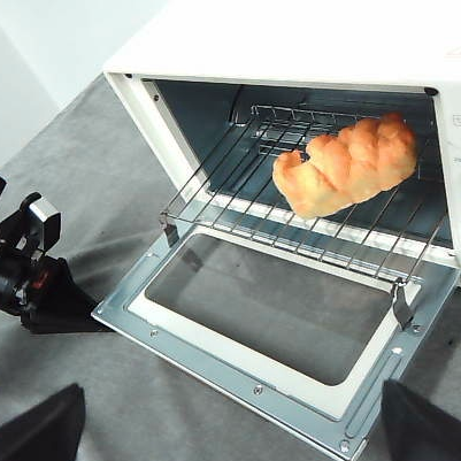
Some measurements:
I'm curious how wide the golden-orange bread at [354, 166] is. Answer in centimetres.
Just about 5.1 cm.
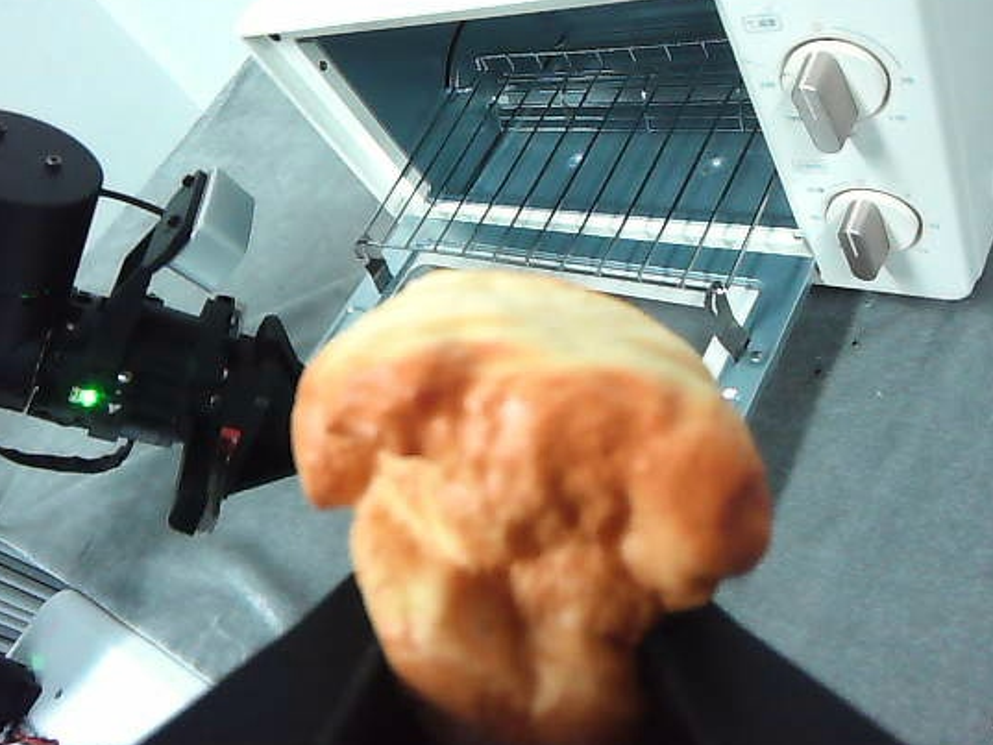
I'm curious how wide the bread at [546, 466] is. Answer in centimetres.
Just about 4.3 cm.
